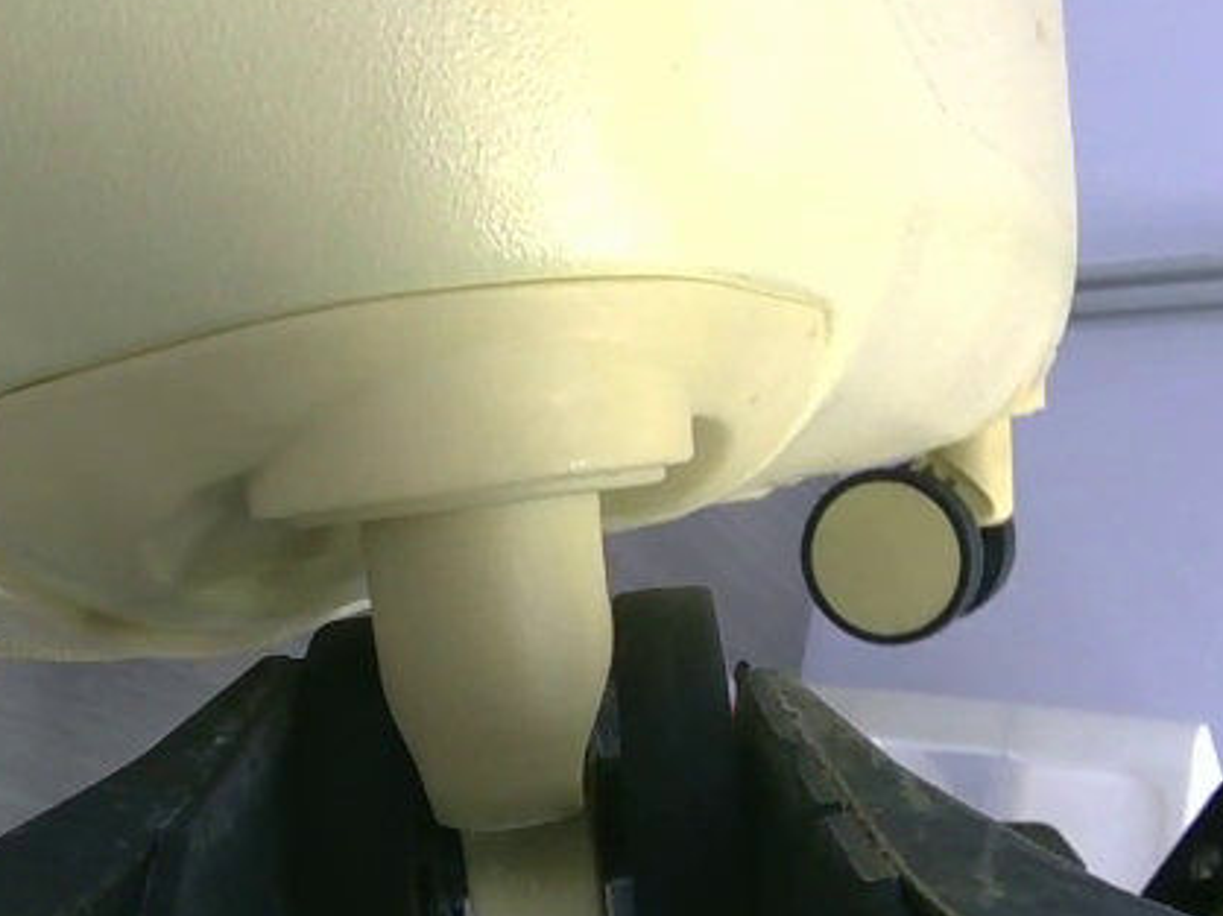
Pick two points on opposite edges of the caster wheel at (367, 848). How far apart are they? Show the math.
True size ~ 1.8 cm
Endpoints: (289, 852), (459, 844)
Apparent size = sqrt((459 - 289)**2 + (852 - 844)**2) = 170 px
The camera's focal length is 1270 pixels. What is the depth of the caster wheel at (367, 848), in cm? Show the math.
Distance = focal length * true size / apparent size = 1270 * 1.8 / 170 = 13.4 cm
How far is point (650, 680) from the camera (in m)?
0.130
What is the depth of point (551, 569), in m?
0.119
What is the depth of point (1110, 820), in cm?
45.9
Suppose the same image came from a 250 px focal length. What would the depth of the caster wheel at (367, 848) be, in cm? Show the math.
Distance = focal length * true size / apparent size = 250 * 1.8 / 170 = 2.6 cm
